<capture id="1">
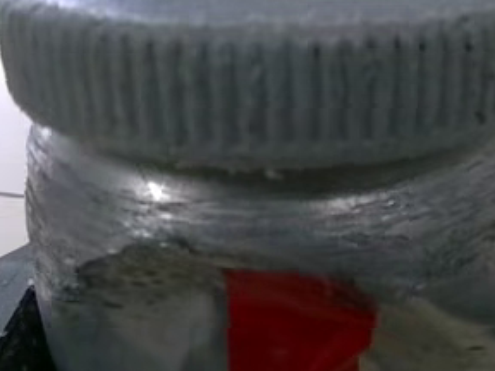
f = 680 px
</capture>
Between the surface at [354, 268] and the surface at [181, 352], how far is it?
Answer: It comes to 1.7 cm.
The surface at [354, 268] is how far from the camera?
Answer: Looks like 5.6 cm.
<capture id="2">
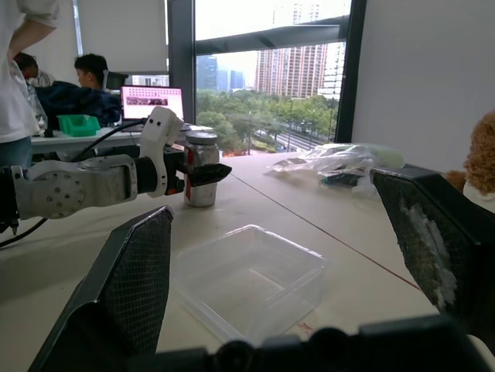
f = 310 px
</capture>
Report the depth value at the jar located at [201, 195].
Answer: Somewhere near 46.8 cm.
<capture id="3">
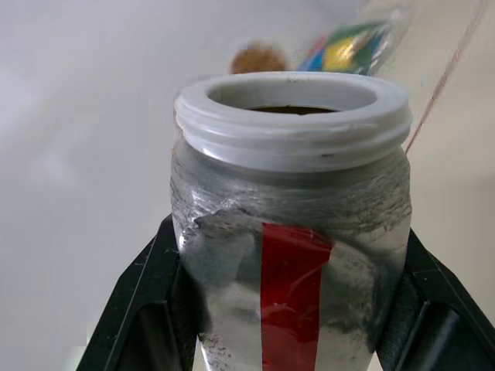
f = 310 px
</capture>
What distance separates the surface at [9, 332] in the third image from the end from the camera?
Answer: 6.7 cm from the camera.
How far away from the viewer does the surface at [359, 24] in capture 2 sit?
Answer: It's about 87.0 cm away.
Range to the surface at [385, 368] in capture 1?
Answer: 6.0 cm, roughly.
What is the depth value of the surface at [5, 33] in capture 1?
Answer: It's about 6.0 cm away.
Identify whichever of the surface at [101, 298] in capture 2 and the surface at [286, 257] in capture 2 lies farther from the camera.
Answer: The surface at [286, 257] in capture 2 is further.
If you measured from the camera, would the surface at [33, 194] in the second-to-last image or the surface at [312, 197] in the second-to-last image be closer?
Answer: The surface at [33, 194] in the second-to-last image sits closer.
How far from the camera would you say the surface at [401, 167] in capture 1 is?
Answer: It's roughly 5.5 cm from the lens.
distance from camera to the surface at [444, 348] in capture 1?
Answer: 6.0 cm.
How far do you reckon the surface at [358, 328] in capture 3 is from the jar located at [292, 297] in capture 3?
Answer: Roughly 1.8 cm.
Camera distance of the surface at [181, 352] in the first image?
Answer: 6.1 cm, roughly.
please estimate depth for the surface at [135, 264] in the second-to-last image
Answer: Estimated at 7.3 cm.
